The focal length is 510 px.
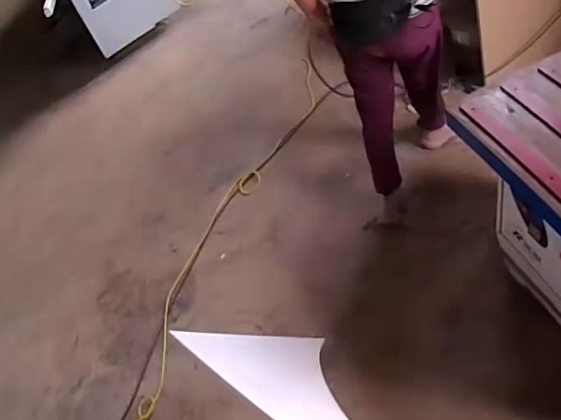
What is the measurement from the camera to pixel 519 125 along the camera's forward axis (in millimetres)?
1083

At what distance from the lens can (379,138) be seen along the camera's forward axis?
6.017 ft

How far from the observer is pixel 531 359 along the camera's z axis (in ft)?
5.052

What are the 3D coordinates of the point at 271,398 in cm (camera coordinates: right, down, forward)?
(-3.0, 35.2, 93.1)

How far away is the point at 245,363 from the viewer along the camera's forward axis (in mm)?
1059

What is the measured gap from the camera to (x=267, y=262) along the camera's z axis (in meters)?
2.141

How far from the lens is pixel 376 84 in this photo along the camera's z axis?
67.53 inches

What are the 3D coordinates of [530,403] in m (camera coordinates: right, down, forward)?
(0.800, 0.635, 1.439)

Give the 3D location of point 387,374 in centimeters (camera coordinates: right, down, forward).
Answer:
(36.2, 57.9, 170.1)

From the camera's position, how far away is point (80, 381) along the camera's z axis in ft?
7.068

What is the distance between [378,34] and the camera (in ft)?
4.933

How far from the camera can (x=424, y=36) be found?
1519mm
